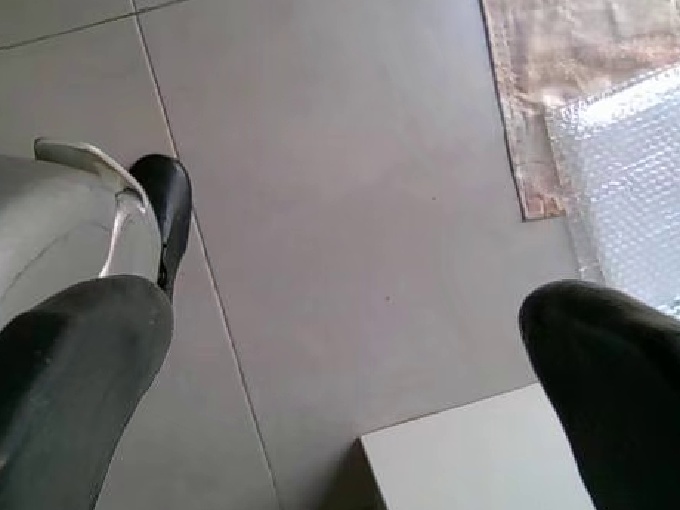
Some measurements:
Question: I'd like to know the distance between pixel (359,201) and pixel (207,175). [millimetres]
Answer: Approximately 162 mm.

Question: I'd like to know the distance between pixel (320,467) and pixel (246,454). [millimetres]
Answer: Approximately 85 mm.

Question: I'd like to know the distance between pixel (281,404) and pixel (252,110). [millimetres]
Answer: Approximately 320 mm.

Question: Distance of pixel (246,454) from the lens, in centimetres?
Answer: It's roughly 66.7 cm from the lens.

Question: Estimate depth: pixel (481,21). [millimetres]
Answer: Roughly 615 mm.

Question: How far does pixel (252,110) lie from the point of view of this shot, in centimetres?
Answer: About 60.5 cm.

